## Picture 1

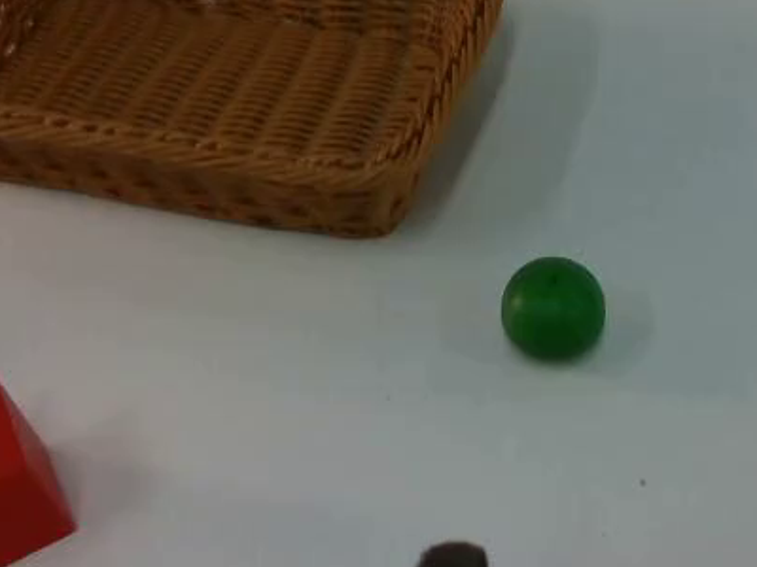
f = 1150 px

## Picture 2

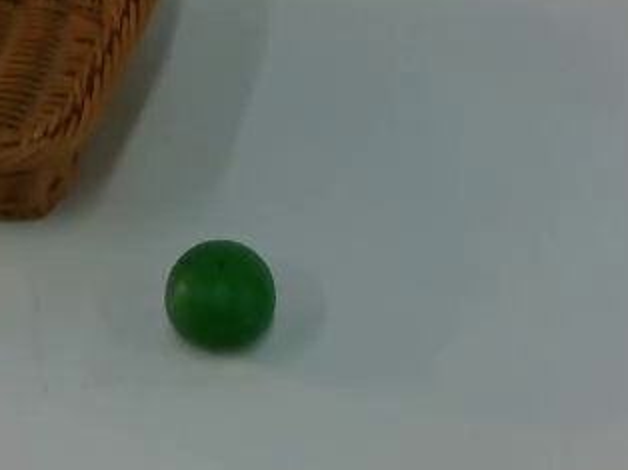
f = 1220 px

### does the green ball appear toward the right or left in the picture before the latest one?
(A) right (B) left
(A) right

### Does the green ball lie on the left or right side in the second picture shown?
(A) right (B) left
(B) left

